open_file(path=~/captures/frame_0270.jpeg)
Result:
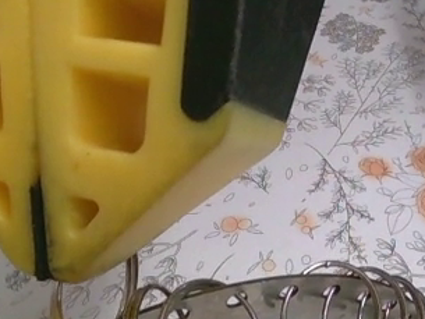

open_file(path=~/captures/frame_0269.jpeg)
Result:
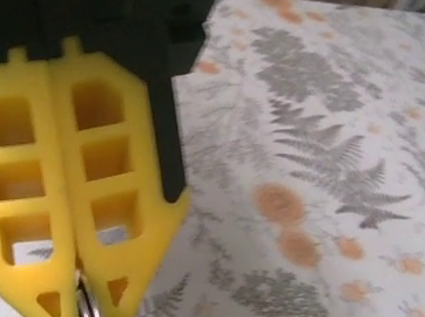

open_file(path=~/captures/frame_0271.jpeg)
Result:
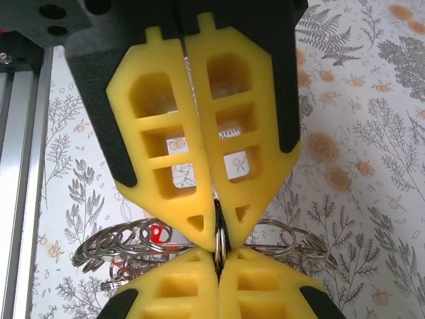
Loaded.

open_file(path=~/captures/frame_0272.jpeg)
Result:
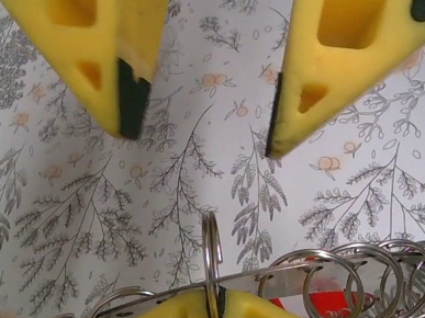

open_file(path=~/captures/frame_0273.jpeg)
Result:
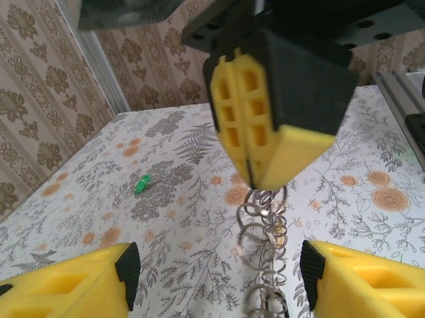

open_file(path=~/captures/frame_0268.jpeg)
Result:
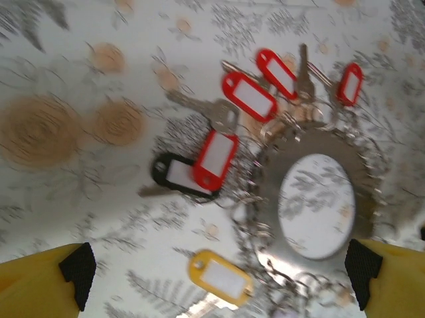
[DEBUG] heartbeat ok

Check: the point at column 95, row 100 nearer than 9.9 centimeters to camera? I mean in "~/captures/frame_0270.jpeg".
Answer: Yes
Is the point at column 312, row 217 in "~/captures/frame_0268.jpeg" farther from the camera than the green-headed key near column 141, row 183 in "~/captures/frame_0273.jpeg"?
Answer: No
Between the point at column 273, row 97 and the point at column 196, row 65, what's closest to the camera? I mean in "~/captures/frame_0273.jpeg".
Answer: point at column 273, row 97
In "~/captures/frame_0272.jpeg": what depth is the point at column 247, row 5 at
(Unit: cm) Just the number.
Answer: 37.5
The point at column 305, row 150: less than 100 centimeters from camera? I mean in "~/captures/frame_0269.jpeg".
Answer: Yes
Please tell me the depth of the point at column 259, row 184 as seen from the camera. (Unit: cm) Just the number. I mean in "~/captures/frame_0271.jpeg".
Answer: 7.3
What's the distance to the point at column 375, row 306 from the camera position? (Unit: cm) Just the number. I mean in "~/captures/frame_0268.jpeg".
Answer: 7.9
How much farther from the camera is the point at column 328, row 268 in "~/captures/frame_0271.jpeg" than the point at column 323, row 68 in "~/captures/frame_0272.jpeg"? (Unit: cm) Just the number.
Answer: 17.1
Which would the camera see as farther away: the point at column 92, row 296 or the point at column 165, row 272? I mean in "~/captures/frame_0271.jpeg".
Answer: point at column 92, row 296
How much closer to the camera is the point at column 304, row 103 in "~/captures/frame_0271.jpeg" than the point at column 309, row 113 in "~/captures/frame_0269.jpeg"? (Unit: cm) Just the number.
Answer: 17.6
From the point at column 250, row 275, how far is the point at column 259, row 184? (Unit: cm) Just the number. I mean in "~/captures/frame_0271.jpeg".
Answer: 2.5
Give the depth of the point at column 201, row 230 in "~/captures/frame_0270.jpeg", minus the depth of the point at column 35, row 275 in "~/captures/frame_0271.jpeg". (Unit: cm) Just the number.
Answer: 12.5
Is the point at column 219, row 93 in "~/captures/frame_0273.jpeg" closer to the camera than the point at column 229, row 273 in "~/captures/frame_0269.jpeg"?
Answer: Yes
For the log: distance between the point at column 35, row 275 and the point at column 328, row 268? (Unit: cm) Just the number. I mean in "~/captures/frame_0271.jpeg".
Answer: 26.9
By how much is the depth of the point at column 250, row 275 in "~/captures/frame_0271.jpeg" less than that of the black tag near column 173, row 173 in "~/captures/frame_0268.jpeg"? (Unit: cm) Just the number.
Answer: 9.4
